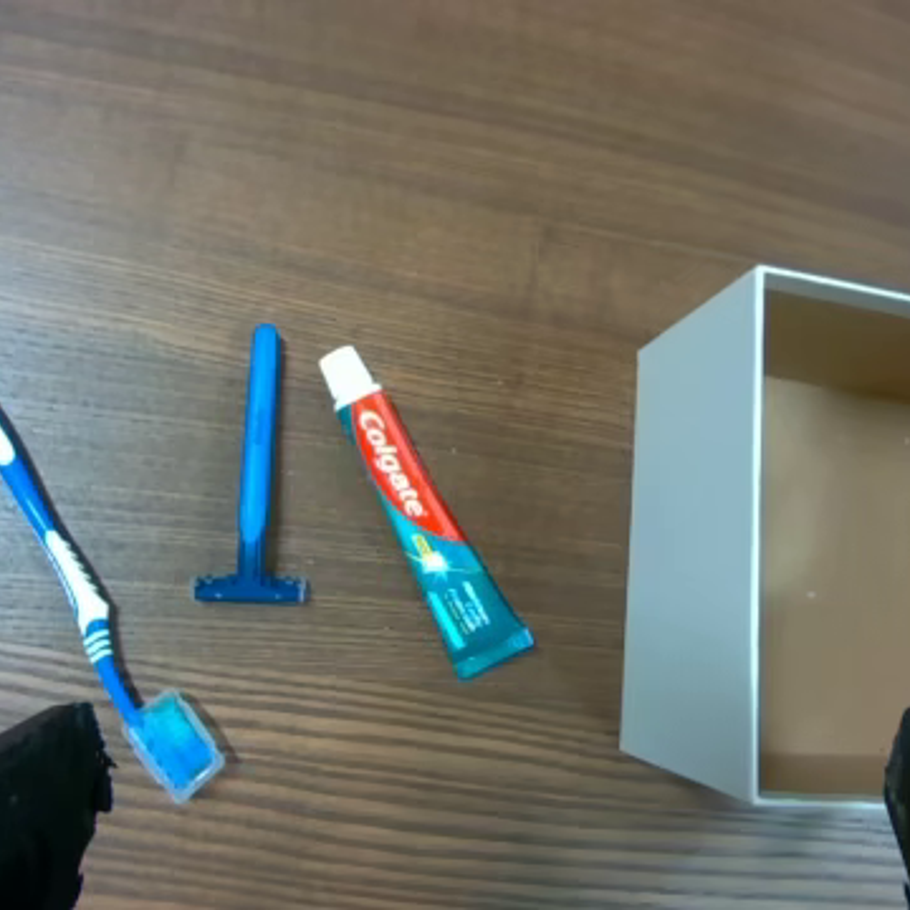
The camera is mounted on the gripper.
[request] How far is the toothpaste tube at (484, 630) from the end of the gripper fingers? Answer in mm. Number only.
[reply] 245
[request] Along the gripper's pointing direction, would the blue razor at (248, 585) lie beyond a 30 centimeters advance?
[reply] No
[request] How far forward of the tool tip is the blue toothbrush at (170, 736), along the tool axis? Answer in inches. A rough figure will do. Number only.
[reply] 6
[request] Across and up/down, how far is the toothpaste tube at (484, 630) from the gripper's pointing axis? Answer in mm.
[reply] 6 to the left; 140 down
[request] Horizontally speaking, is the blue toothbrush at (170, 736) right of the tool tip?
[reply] No
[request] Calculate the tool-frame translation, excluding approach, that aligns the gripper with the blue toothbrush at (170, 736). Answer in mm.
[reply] 120 to the left; 153 down
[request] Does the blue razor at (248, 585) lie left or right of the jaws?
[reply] left
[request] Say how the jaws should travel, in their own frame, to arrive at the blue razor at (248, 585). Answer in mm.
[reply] 96 to the left; 112 down; 193 forward
